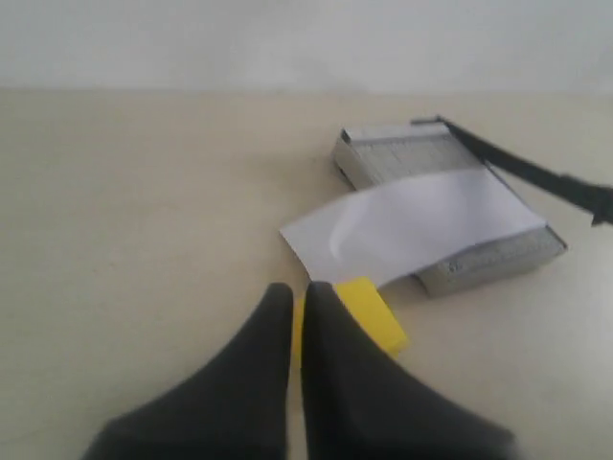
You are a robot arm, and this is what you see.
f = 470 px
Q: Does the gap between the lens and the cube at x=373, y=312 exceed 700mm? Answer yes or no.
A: No
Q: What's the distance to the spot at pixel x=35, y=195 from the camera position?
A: 414mm
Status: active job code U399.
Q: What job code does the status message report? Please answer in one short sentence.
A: The reported job code is U399.
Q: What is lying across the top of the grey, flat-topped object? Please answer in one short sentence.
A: A white sheet of paper is lying across the top of the grey object.
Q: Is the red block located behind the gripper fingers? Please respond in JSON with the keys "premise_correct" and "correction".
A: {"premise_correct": false, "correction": "The block partly hidden behind the gripper fingers is yellow, not red."}
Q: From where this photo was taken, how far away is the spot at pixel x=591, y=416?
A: 406mm
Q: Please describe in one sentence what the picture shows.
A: The picture shows a light-coloured surface holding a yellow block and a grey device with a black arm and a white sheet on it, with the dark fingers of a gripper in the foreground.
